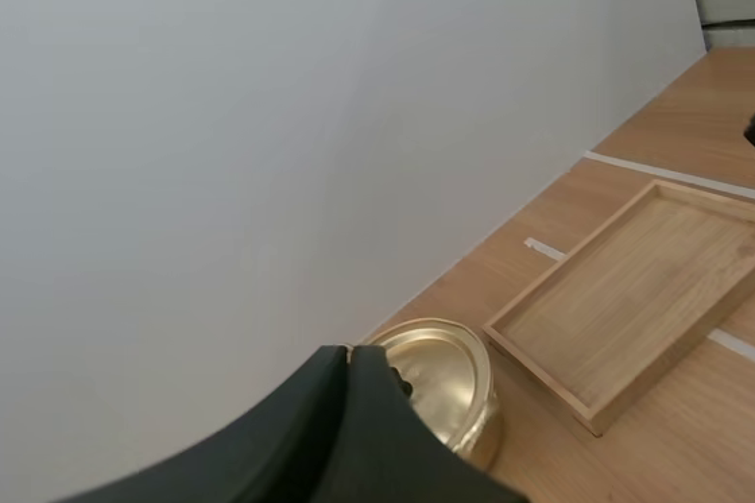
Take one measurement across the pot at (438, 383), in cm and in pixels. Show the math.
Actual size ~ 14.4 cm
Edge pixels: (411, 319), (498, 451)
Apparent size = sqrt((498 - 411)**2 + (451 - 319)**2) = 158 px
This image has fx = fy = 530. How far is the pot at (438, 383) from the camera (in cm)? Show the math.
Distance from the camera = focal length * actual size / apparent size = 530 * 14.4 / 158 = 48.3 cm
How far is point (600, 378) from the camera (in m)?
0.448
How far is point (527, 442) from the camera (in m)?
0.446
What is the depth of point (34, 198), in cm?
45.5
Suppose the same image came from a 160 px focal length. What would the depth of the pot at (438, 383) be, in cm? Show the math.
Distance from the camera = focal length * actual size / apparent size = 160 * 14.4 / 158 = 14.6 cm
